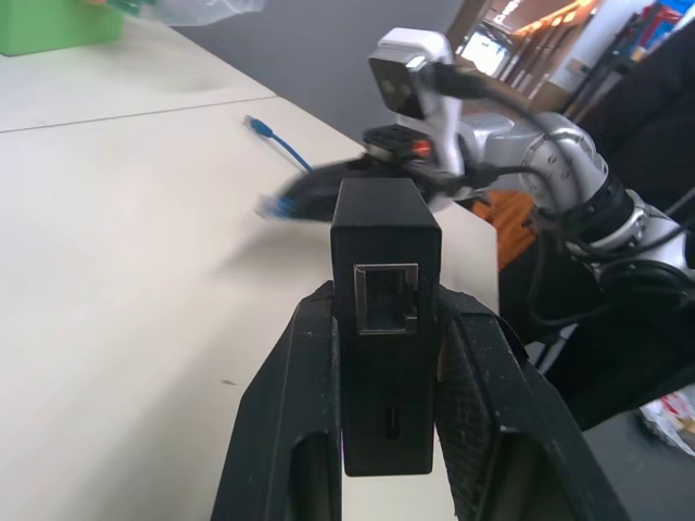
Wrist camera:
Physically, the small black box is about three inches in length.
